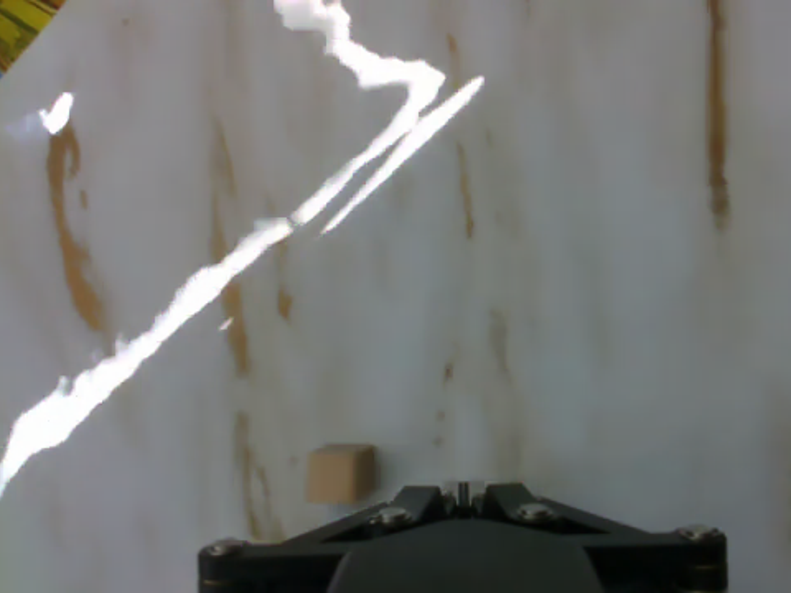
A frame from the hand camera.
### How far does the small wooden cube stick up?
0.02m

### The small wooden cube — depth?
0.28m

